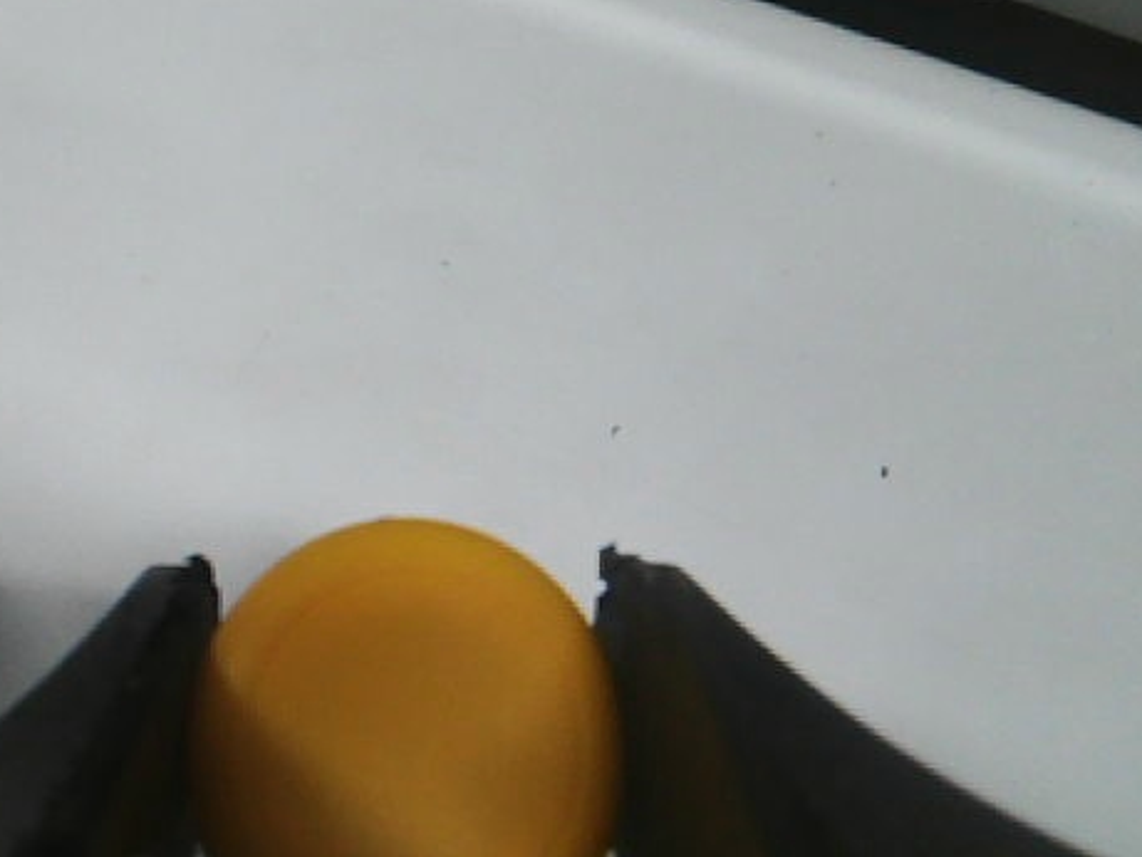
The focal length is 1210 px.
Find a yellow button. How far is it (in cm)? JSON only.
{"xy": [407, 739], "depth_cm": 10.5}
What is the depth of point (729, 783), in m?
0.087
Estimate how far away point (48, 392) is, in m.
0.185
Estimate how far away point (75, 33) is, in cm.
20.3
